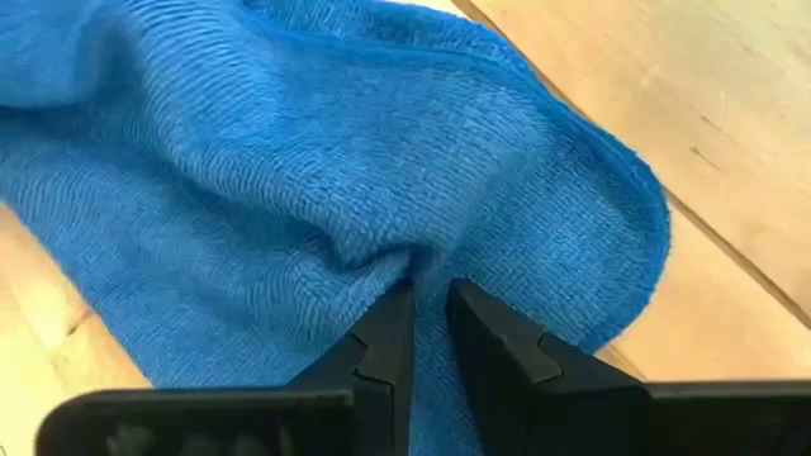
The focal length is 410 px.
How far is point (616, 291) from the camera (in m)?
0.095
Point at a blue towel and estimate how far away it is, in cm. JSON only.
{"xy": [418, 269], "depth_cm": 10.2}
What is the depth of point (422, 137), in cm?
10.1
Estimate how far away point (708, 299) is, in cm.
9.4
